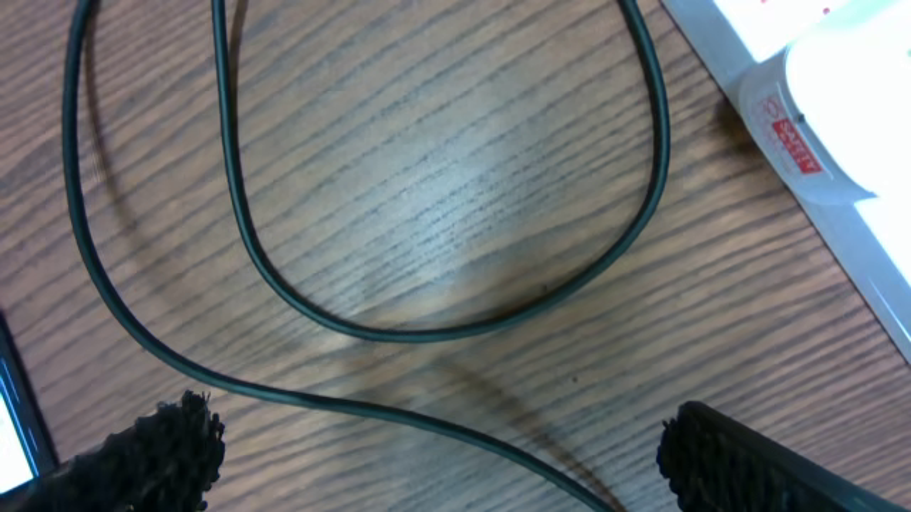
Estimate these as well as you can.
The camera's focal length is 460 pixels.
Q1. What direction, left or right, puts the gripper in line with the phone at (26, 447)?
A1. left

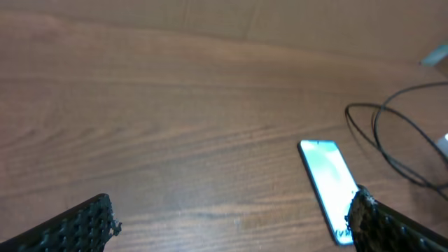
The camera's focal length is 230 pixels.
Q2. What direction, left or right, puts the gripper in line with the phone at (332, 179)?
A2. right

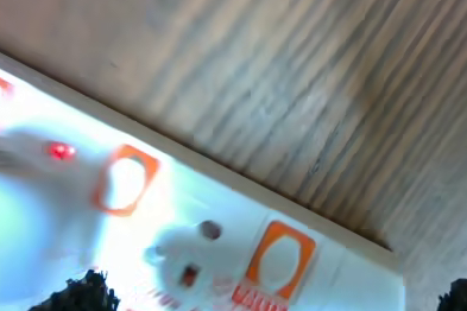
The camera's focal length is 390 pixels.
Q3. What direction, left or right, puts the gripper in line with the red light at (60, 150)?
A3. left

